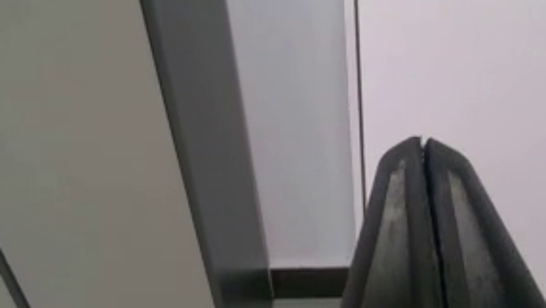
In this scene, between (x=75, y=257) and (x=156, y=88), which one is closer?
(x=156, y=88)

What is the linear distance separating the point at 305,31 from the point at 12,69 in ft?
1.155

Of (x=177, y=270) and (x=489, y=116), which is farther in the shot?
(x=177, y=270)

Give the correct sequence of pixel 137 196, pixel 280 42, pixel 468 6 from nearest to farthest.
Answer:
pixel 468 6 < pixel 137 196 < pixel 280 42

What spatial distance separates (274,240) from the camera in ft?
3.304

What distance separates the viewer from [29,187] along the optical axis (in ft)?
2.208

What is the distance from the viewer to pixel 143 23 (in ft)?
1.825

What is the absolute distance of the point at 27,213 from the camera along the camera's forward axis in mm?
694

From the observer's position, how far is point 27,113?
24.51 inches

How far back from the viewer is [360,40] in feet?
1.763

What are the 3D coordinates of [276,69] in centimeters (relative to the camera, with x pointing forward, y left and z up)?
(84.9, -0.6, 11.0)

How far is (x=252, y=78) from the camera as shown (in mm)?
859

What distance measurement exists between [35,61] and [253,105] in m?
0.340

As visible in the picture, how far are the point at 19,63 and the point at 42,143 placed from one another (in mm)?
82

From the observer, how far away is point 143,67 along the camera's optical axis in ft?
1.895

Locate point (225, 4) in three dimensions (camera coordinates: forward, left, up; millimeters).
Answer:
(790, 56, 179)

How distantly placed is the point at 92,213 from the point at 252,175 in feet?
0.921

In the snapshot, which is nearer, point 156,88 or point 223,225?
point 156,88

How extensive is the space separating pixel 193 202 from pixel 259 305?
1.128ft

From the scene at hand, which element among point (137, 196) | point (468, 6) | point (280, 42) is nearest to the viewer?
point (468, 6)

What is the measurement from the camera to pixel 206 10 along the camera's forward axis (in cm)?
70.9

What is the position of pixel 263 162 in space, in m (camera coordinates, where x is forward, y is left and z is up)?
(0.930, 0.013, -0.014)
